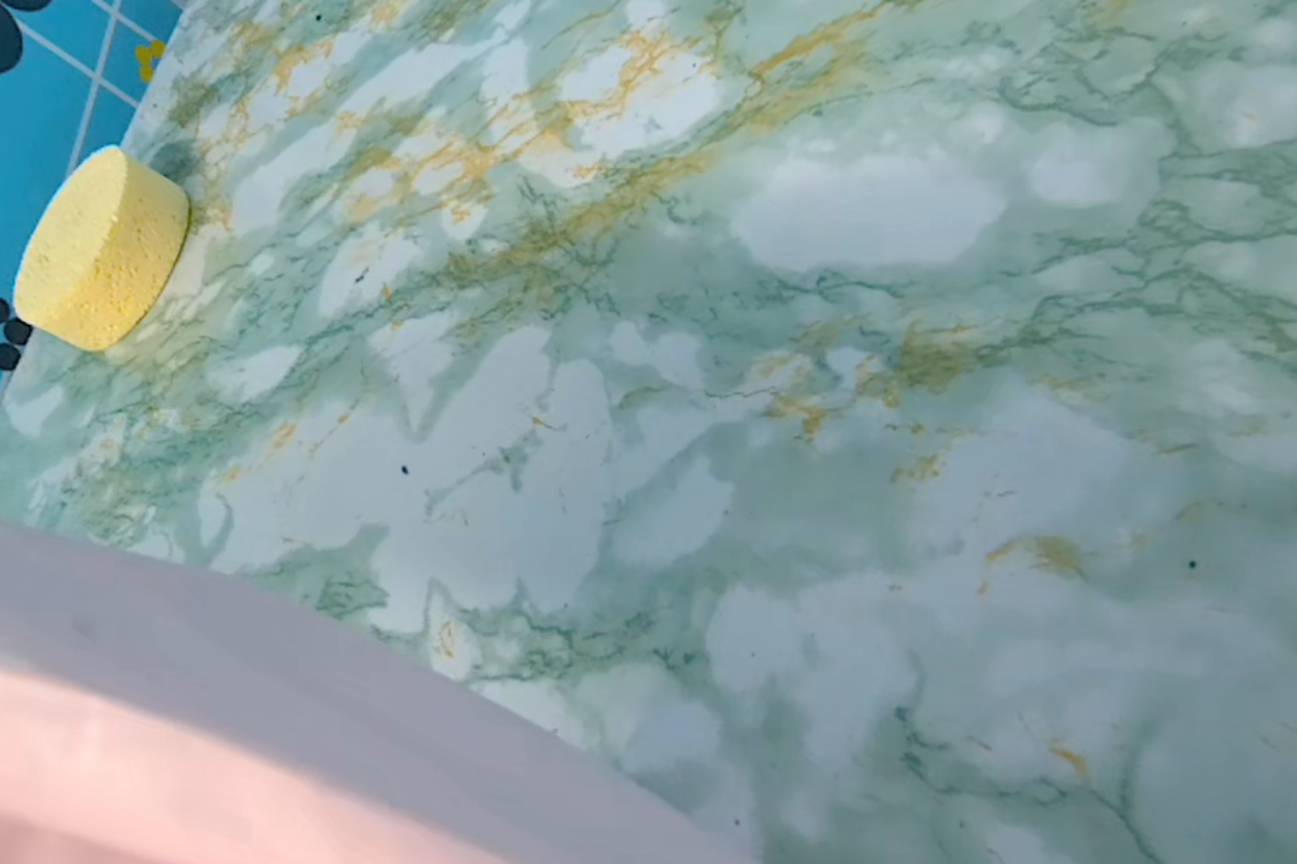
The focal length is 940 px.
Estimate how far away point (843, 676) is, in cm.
22.6
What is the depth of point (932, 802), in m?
0.205
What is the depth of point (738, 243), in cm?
29.2
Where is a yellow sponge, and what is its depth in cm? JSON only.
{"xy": [110, 233], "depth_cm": 47.7}
